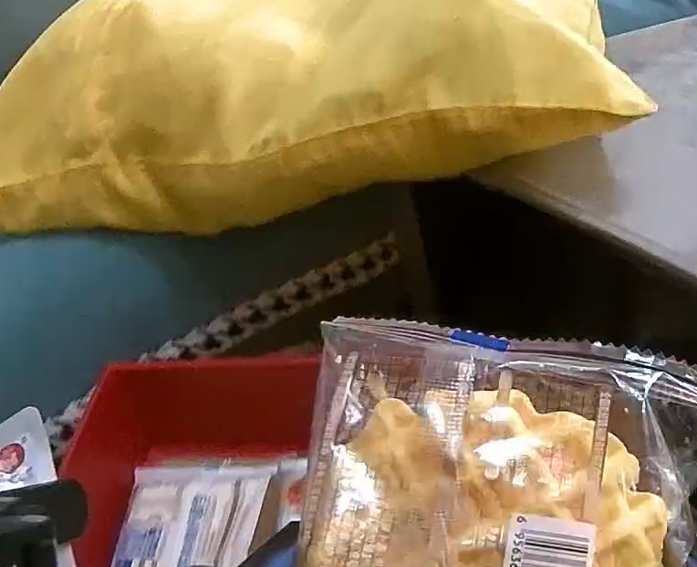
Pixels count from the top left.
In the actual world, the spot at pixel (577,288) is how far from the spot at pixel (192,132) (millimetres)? 213 mm.
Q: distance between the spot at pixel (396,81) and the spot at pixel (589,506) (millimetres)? 229 mm.
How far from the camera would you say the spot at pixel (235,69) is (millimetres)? 340 mm.
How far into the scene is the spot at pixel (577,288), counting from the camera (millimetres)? 327 mm.
